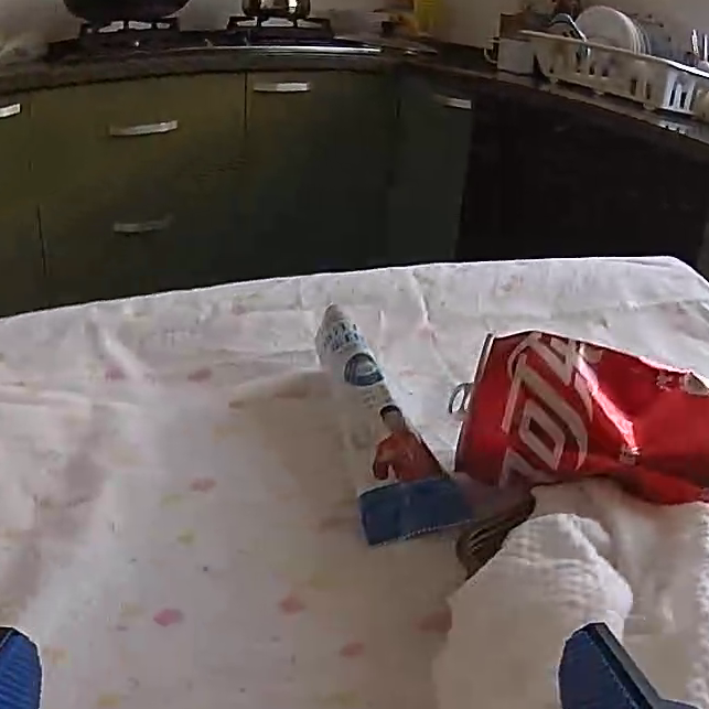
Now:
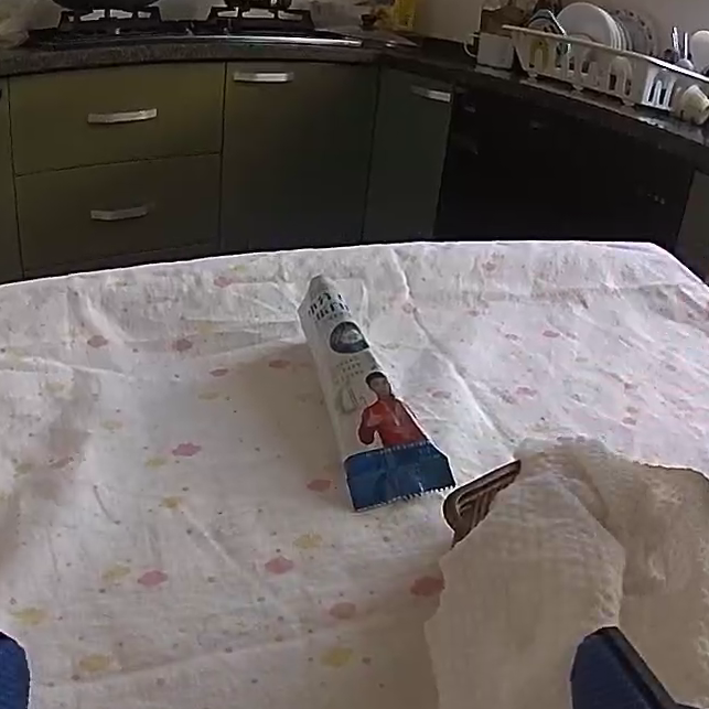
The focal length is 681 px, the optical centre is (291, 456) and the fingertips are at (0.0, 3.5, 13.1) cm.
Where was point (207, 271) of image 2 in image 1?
[224, 299]
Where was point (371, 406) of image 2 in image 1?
[385, 440]
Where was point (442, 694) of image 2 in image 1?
out of view
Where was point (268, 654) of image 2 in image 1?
[280, 693]
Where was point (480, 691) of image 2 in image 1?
out of view
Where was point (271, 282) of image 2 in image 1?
[289, 310]
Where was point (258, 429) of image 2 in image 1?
[273, 464]
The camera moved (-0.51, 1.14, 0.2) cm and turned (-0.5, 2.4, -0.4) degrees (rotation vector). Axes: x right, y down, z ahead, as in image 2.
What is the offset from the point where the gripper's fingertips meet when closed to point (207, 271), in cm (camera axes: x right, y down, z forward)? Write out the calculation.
In image 1: (224, 299)
Lens distortion: too large to triangulate
Estimated depth ≈ 34.2 cm
Right of the camera ≈ -4.3 cm
Down from the camera ≈ -9.5 cm
From the fingertips = (right, down, depth) - fingertips = (-4.3, -9.5, 34.2) - (0.0, 3.5, 13.1) = (-4.3, -13.0, 21.1) cm
If I closed now, would that point be between the fingertips? no
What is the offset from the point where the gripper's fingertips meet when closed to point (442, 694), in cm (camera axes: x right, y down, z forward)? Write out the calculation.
In image 1: out of view, so can't triangulate
Estimated depth ≈ 16.4 cm
Right of the camera ≈ 3.9 cm
Down from the camera ≈ 6.1 cm
From the fingertips = (right, down, depth) - fingertips = (3.9, 6.1, 16.4) - (0.0, 3.5, 13.1) = (3.9, 2.6, 3.3) cm
If I closed now, would that point be between the fingertips? no
